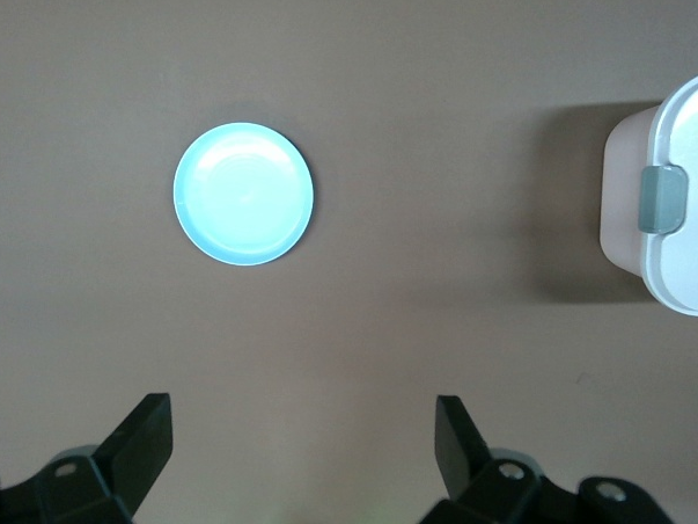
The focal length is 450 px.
you need to point at the container lid at pixel (668, 213) - up or down in your camera picture?
a. down
b. up
b
Left/right offset of the container lid at pixel (668, 213) with respect to the end effector?
a. left: 331 millimeters
b. right: 331 millimeters
b
What forward distance along the gripper's axis separates the fingertips from the container lid at pixel (668, 213)?
a. 811 millimeters
b. 268 millimeters
c. 1412 millimeters
d. 466 millimeters
b
